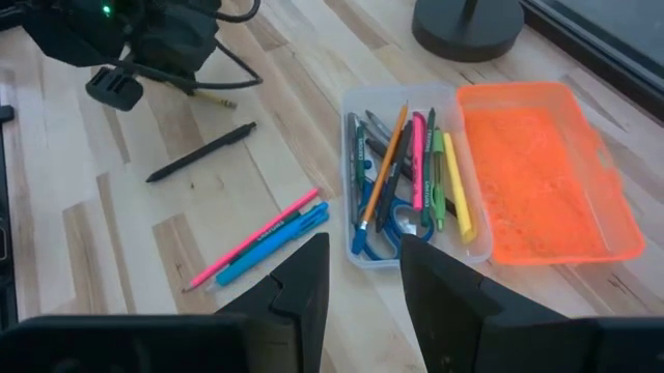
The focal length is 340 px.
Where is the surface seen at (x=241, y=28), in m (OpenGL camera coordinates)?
(-0.143, 0.250, -0.525)

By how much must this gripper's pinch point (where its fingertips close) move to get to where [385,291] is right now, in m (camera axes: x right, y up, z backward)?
(0.040, -0.080, -0.214)

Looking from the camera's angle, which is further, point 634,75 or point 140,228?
point 634,75

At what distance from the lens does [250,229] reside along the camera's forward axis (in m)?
0.361

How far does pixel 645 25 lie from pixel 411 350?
21.07 inches

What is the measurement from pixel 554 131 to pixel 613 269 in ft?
0.541

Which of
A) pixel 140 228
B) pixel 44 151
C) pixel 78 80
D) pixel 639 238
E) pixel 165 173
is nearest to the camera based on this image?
pixel 639 238

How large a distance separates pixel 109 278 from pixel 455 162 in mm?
381

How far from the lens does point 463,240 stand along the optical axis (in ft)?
1.050

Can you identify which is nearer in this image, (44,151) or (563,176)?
(563,176)

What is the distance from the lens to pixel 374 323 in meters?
0.310

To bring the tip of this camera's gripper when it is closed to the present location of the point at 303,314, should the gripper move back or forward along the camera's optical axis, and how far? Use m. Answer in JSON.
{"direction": "back", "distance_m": 0.049}

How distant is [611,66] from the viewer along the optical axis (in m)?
0.426

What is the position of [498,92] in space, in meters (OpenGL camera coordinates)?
(0.199, 0.115, -0.403)

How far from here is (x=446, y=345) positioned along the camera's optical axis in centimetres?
7.3

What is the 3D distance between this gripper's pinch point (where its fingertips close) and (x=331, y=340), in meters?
0.229

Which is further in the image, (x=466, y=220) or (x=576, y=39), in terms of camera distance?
(x=576, y=39)

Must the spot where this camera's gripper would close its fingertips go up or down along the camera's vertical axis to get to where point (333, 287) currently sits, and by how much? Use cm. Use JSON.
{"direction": "down", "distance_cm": 7.7}

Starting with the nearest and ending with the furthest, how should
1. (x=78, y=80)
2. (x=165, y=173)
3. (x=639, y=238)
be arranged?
(x=639, y=238), (x=165, y=173), (x=78, y=80)

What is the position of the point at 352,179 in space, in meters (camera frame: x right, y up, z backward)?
(0.021, 0.010, -0.366)

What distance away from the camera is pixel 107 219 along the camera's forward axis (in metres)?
0.375

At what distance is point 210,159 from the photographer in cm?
40.7

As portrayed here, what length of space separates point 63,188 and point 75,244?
0.081 metres

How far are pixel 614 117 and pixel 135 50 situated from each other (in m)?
0.555

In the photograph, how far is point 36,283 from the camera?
0.344 metres

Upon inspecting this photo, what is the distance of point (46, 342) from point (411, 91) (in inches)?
16.12

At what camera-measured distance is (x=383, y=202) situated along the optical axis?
346 millimetres
